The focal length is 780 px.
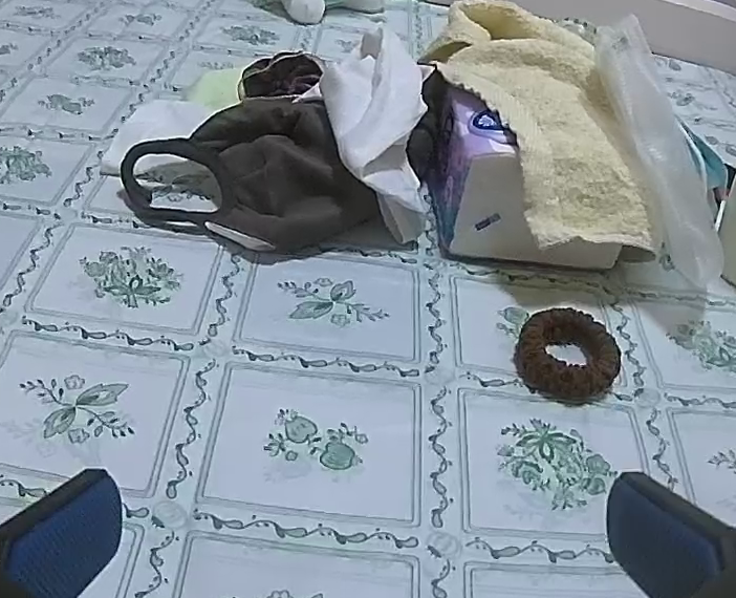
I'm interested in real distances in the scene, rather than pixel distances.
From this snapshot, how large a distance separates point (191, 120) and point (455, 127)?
17.2 centimetres

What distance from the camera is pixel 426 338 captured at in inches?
14.00

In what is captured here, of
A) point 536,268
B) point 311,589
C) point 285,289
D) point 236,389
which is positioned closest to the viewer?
point 311,589

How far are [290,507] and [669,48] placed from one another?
647 millimetres

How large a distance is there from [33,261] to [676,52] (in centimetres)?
64.4

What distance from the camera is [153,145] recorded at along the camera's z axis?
40.7 cm

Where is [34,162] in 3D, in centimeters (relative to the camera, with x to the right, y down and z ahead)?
(-19.8, -8.1, 43.1)

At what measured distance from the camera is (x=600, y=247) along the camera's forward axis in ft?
1.285

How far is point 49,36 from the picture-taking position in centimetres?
57.6

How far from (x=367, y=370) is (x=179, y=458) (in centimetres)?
9.0

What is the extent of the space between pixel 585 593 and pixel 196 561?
0.138 metres

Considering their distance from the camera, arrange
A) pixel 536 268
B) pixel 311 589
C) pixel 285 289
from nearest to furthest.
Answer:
pixel 311 589 < pixel 285 289 < pixel 536 268

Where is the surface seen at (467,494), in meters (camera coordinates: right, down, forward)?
(0.038, 0.074, 0.291)

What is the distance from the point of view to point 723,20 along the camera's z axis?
2.286 ft

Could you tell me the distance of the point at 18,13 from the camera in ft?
2.002

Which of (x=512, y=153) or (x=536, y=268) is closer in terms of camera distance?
(x=512, y=153)

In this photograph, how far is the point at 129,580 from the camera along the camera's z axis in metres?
0.244

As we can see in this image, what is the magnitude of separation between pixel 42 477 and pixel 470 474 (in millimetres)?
163

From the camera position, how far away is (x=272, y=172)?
1.313ft

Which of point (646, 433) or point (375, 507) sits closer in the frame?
point (375, 507)

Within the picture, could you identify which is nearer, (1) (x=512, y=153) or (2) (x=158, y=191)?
(1) (x=512, y=153)

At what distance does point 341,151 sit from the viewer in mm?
383

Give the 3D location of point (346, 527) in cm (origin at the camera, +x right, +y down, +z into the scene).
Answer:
(-0.8, 8.2, 27.3)
